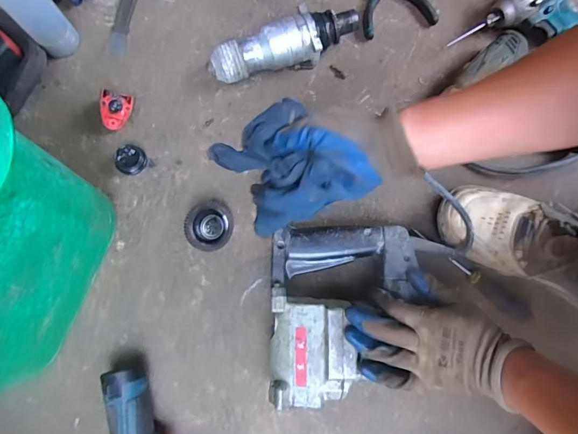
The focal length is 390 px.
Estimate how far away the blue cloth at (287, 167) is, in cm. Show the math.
Endpoints: (255, 230), (370, 161)
True size ≈ 13.2 cm
Size in pixels = √((370 - 255)² + (230 - 161)²) = 134 px
Depth = focal length × true size / size in pixels = 390 × 13.2 / 134 = 38.4 cm
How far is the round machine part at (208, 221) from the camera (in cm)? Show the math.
Endpoints: (209, 198), (209, 251)
True size ≈ 7.1 cm
Size in pixels = 251 - 198 = 53 px
Depth = focal length × true size / size in pixels = 390 × 7.1 / 53 = 52.2 cm
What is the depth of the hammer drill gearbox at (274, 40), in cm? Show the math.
Endpoints: (215, 78), (357, 10)
True size ≈ 22.7 cm
Size in pixels = √((357 - 215)² + (78 - 10)²) = 157 px
Depth = focal length × true size / size in pixels = 390 × 22.7 / 157 = 56.4 cm
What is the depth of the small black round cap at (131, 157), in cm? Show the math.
Endpoints: (114, 159), (148, 159)
True size ≈ 4.8 cm
Size in pixels = 148 - 114 = 34 px
Depth = focal length × true size / size in pixels = 390 × 4.8 / 34 = 55.1 cm
